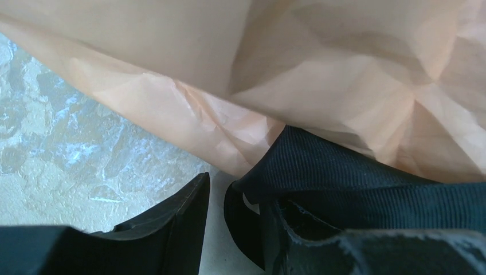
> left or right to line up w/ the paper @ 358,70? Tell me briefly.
Right.
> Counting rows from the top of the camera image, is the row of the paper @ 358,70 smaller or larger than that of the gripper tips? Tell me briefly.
The row number is smaller for the paper @ 358,70.
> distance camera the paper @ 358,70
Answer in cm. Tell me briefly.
It's roughly 9.2 centimeters from the lens.
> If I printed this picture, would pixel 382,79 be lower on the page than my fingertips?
No.
